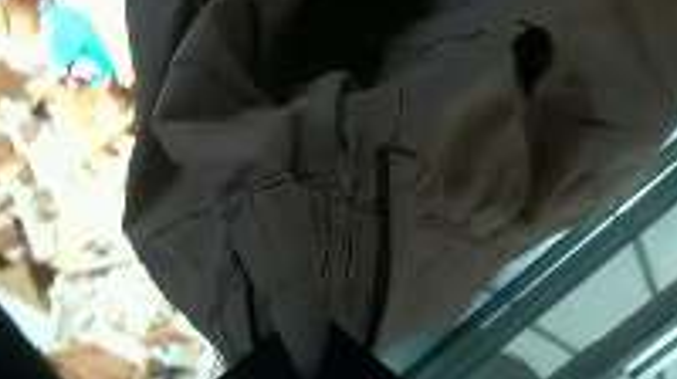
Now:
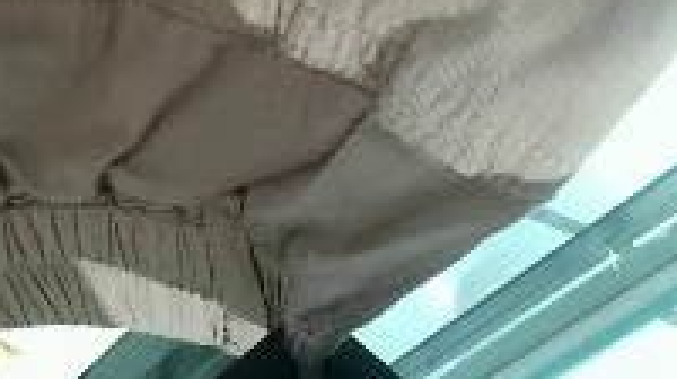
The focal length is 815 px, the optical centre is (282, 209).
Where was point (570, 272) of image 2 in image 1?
[556, 251]
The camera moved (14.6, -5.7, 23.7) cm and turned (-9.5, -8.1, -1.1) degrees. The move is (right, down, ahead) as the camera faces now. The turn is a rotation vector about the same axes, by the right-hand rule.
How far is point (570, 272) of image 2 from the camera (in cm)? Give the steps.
In image 1: (556, 251)
Lens distortion: small
With the camera's turn undone = (556, 251) rotated by (9.5, 8.1, 1.1) degrees = (694, 120)
Parallax in y = 120 - 272 = -152 px
Pixels from centre = 120 - 209 = -89 px
Depth = (focal length * move down - pixels from centre * move ahead) / parallax = (815 * (-5.7) - (-89) * 23.7) / (-152) = (-4645.5 - (-2109.3)) / (-152) = -2536.2 / (-152) = 16.7 cm
